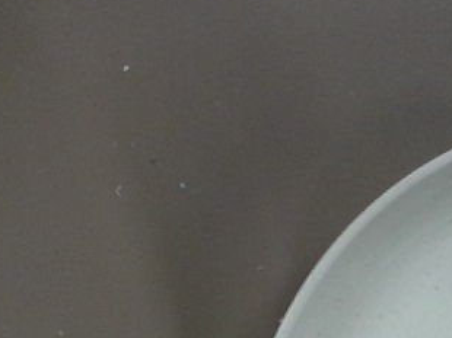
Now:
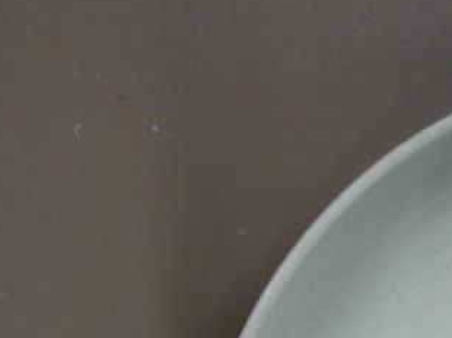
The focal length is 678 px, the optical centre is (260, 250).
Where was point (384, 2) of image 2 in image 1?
[368, 67]
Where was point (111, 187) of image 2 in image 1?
[149, 236]
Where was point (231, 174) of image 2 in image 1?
[248, 219]
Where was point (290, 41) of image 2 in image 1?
[292, 105]
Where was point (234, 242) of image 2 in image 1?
[254, 277]
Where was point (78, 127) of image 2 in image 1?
[118, 188]
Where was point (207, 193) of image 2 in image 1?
[229, 236]
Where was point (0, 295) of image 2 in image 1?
[60, 333]
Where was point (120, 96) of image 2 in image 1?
[152, 160]
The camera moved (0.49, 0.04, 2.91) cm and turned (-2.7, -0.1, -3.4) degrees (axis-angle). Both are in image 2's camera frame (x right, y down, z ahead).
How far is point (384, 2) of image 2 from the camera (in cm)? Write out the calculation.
Match in image 1: (368, 67)
Lens distortion: small
Without the rotation = (368, 67) rotated by (2.7, 0.1, 3.4) degrees = (382, 39)
Shift in y = 39 − 2 = 37 px
Pixels from centre = 39 − 250 = -211 px
Depth = (focal length × move down − pixels from centre × move ahead) ÷ shift = (678 × 0.04 − (-211) × 2.91) ÷ 37 = (27.12 − (-614.01)) ÷ 37 = 641.13 ÷ 37 = 17.3 cm
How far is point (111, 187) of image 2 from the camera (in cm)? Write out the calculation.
Match in image 1: (149, 236)
Lens distortion: small
Without the rotation = (149, 236) rotated by (2.7, 0.1, 3.4) degrees = (152, 197)
Shift in x = 152 − 111 = 41 px
Pixels from centre = 152 − 260 = -108 px
Depth = (focal length × move right − pixels from centre × move ahead) ÷ shift = (678 × 0.49 − (-108) × 2.91) ÷ 41 = (332.22 − (-314.28)) ÷ 41 = 646.5 ÷ 41 = 15.8 cm
